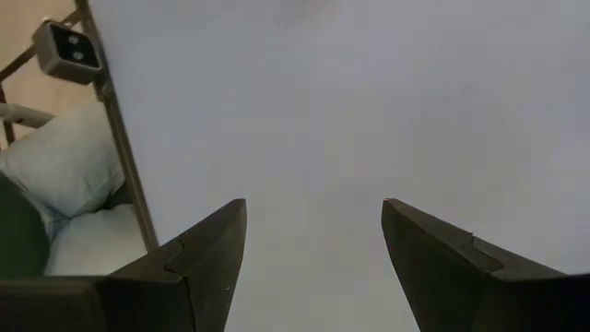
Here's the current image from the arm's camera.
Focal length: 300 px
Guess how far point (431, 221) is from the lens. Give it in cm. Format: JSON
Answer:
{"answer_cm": 8.6}
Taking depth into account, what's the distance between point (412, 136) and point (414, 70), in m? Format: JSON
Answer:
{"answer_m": 0.047}
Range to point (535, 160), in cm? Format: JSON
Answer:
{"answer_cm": 18.9}
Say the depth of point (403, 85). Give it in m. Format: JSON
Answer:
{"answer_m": 0.218}
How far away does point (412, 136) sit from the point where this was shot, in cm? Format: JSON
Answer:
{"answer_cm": 21.6}
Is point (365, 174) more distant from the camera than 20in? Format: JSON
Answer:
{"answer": false}
